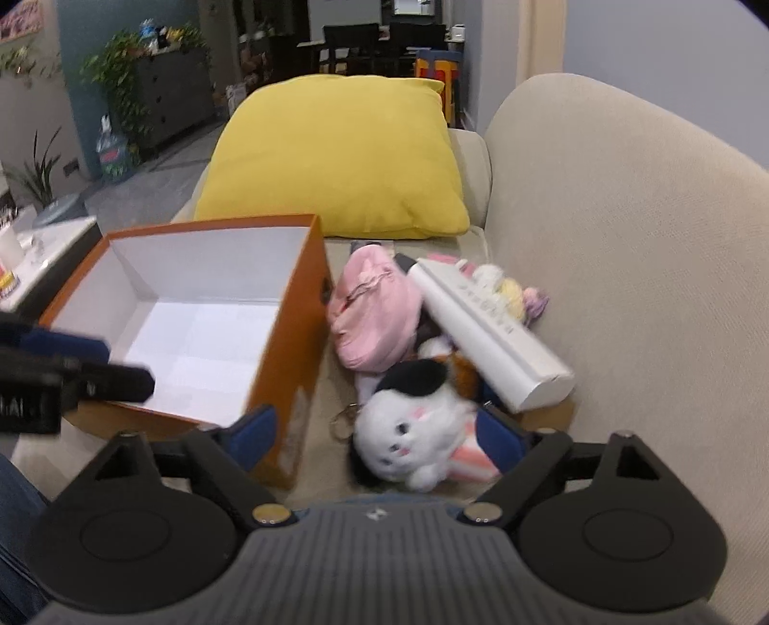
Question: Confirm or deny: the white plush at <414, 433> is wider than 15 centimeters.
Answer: Nope

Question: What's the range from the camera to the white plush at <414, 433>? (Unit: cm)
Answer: About 22.9 centimeters.

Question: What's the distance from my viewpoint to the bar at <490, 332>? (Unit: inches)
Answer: Approximately 9.2 inches.

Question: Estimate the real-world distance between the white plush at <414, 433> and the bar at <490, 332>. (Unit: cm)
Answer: Around 8.5 centimeters, point to point.

